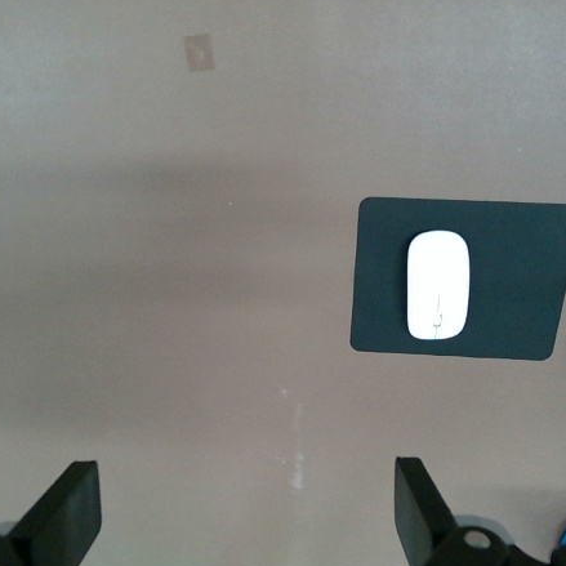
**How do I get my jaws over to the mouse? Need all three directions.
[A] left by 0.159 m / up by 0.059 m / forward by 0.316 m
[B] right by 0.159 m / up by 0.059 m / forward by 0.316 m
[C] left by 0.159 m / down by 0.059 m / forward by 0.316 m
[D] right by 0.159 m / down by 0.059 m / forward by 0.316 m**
B

